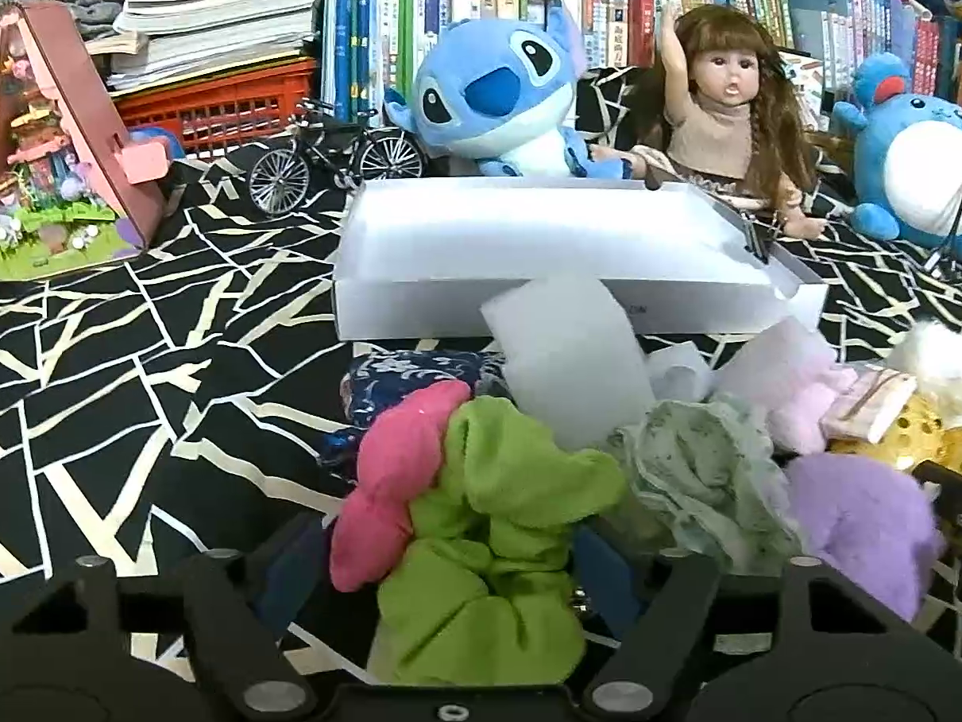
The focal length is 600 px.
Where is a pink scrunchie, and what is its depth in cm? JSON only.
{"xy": [385, 485], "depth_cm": 16.1}
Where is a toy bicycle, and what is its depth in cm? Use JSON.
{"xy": [330, 159], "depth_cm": 54.0}
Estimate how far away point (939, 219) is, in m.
0.467
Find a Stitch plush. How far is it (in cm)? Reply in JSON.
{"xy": [504, 95], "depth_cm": 45.0}
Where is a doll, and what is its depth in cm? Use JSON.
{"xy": [719, 103], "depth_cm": 50.2}
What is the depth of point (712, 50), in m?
0.468
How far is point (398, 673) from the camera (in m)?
0.152
